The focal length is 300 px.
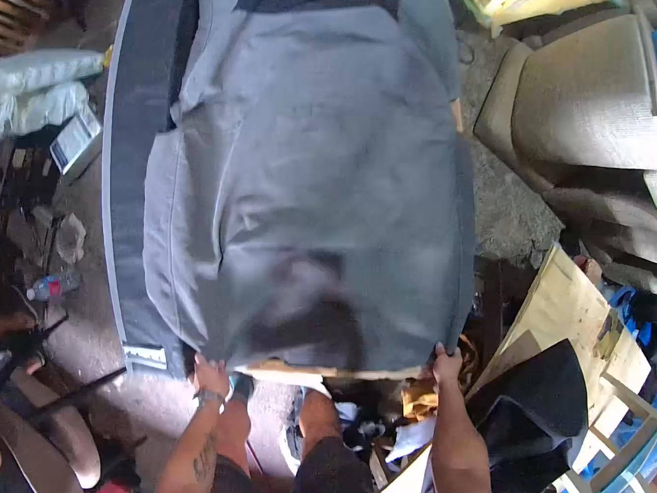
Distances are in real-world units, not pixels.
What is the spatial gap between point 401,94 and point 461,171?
0.203 m

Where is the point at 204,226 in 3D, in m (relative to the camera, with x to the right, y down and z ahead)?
(-0.241, -0.042, 0.552)

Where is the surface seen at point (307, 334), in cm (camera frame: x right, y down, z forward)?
(-4.3, 18.5, 61.7)

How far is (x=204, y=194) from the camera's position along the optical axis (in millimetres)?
552

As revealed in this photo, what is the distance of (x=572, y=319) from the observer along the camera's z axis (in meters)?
0.468

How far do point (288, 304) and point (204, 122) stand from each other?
416mm

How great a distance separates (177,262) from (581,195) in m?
1.233

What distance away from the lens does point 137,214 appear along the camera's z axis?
493 millimetres

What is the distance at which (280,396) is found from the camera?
1010mm

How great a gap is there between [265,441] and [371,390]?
0.489 m

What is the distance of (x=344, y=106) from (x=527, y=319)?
0.535 m

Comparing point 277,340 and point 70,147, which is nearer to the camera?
point 277,340

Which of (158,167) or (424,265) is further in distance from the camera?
(424,265)

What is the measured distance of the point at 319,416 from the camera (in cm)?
64.4

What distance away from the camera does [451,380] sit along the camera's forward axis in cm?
50.0

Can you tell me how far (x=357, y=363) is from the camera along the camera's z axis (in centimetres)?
63.6

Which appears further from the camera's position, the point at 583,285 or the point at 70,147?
the point at 70,147

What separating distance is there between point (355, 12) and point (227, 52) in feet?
0.942

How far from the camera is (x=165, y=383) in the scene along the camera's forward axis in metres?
0.947

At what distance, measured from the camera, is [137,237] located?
0.503 meters

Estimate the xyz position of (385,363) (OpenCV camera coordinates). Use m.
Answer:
(0.133, 0.262, 0.634)
